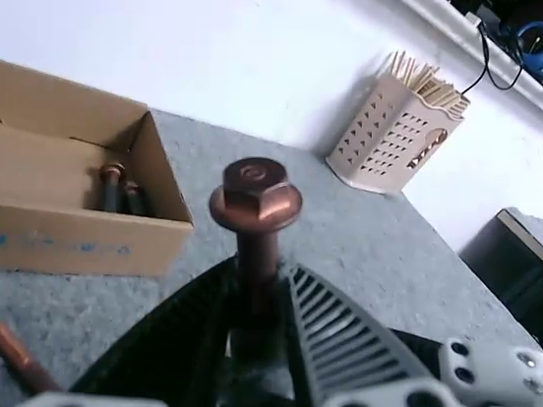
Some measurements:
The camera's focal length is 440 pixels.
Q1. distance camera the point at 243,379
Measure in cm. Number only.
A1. 12.8

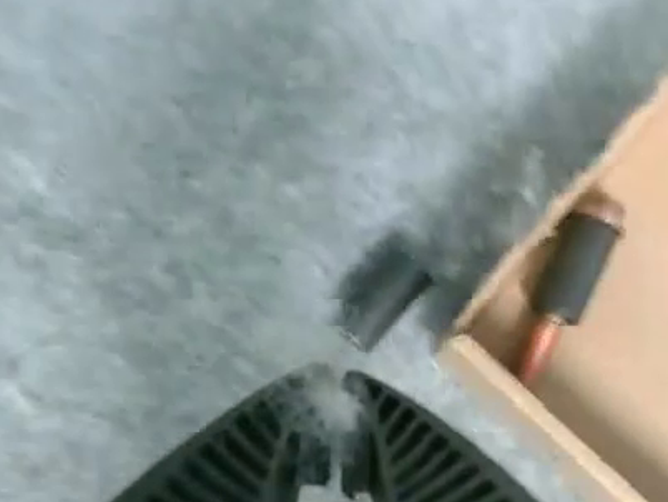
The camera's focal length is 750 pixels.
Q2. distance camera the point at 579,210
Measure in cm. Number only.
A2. 24.5

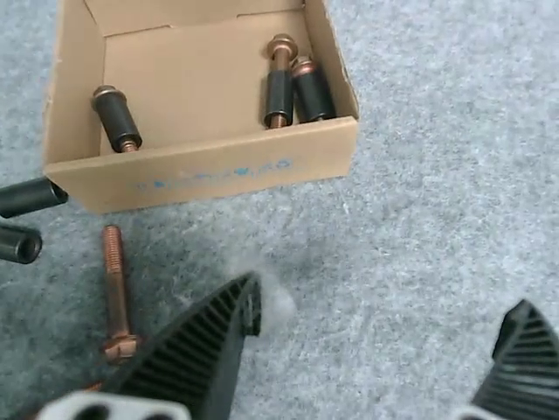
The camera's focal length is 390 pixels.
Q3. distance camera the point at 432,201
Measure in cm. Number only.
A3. 22.8

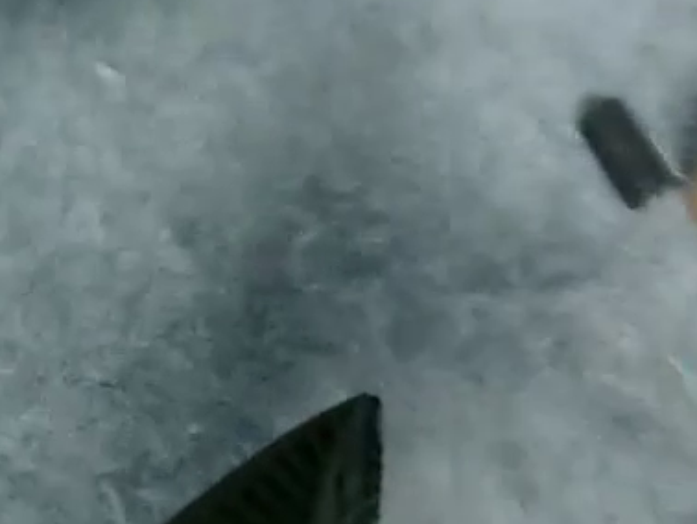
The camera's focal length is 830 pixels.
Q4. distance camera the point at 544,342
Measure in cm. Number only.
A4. 24.1

